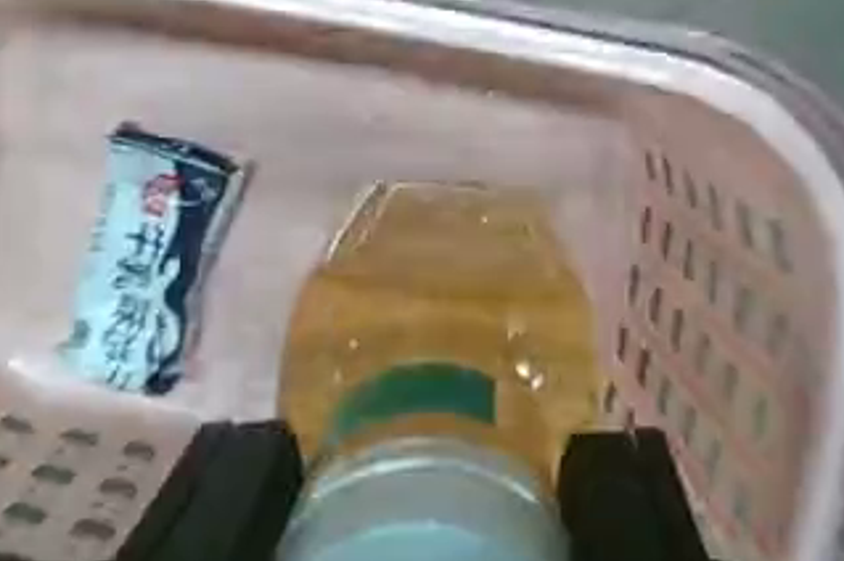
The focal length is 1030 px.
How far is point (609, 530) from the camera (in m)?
0.116
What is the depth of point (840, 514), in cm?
22.3
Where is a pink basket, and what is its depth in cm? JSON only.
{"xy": [525, 46], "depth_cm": 21.0}
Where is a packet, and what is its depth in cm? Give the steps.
Pixel: (146, 260)
Edges: (109, 387), (183, 142)
Size in pixels = sqrt((183 - 109)^2 + (387 - 142)^2) = 256 px
Actual size: about 9.1 cm
Distance from the camera = focal length * actual size / size in pixels = 1030 * 9.1 / 256 = 36.6 cm
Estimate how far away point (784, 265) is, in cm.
24.6
